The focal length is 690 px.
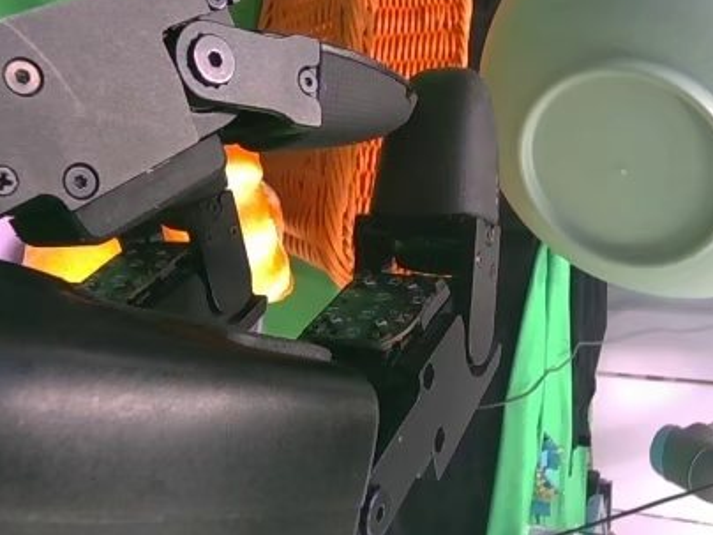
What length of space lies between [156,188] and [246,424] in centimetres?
4.0

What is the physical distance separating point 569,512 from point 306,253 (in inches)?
35.47

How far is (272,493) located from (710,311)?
166.0cm

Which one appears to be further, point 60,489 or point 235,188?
point 235,188

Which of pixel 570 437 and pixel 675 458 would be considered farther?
pixel 675 458

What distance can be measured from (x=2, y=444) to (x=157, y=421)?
0.01m

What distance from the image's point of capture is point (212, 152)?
4.31 inches

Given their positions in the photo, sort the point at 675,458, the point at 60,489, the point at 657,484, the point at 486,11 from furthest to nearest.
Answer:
the point at 657,484, the point at 675,458, the point at 486,11, the point at 60,489

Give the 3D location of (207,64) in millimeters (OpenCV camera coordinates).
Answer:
(-23, -31, 103)

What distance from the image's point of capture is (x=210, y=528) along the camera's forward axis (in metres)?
0.08

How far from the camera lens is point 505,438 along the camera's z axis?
0.83 meters

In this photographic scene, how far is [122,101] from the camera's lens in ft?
0.31

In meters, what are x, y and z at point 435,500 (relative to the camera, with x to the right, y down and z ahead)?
(0.095, 0.279, 0.838)

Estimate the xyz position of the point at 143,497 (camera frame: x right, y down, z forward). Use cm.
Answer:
(-2.2, 2.4, 7.4)

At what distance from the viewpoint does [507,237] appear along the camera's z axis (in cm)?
89.7

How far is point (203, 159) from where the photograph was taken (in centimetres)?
10.9

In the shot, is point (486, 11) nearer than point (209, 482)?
No

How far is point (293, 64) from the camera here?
0.383 feet

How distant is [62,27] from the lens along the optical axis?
0.289 feet

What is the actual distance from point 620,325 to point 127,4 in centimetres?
171.5

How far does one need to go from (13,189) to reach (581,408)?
1.24 metres

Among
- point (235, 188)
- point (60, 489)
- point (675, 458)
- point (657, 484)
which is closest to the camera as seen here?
point (60, 489)

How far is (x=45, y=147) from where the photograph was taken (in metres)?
0.09
